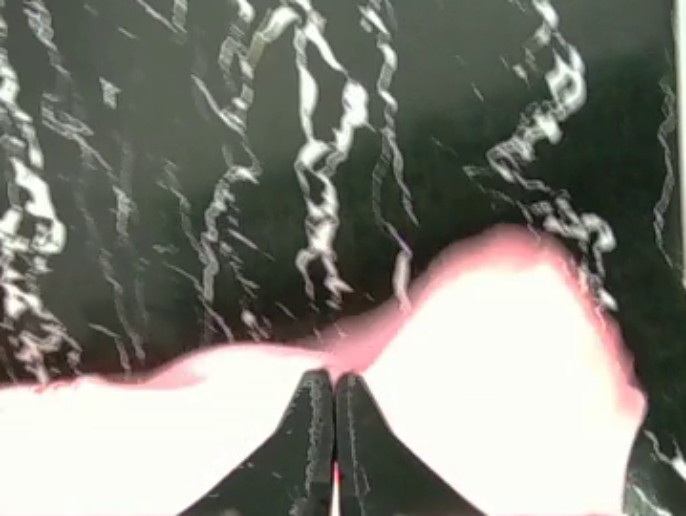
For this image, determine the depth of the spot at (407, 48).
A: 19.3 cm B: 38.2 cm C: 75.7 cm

B

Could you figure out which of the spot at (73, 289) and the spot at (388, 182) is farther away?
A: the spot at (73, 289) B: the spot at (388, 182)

A

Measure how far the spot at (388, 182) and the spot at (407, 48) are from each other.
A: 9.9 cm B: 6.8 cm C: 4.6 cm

B

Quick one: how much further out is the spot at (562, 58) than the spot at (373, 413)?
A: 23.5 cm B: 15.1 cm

A

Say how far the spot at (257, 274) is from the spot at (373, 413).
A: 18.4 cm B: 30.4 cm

B

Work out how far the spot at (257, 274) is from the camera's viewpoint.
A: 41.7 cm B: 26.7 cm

A

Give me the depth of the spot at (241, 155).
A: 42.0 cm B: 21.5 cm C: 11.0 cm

A

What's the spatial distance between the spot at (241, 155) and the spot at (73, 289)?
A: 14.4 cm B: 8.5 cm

A

